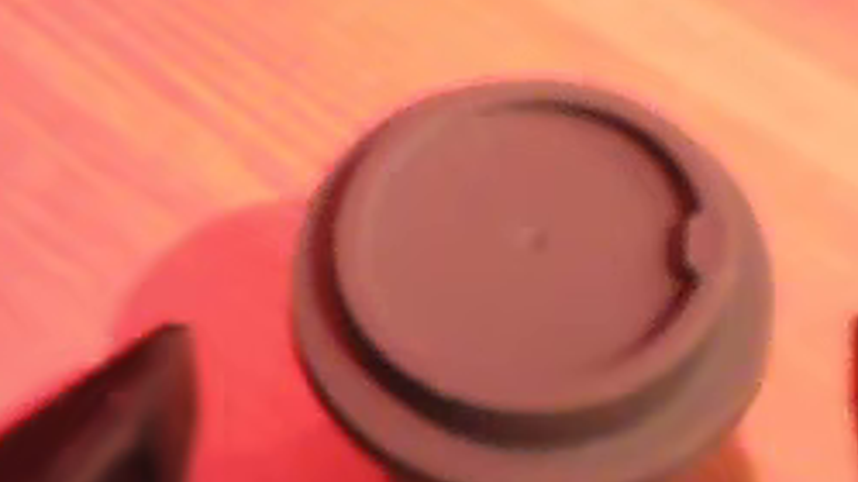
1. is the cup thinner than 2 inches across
Yes
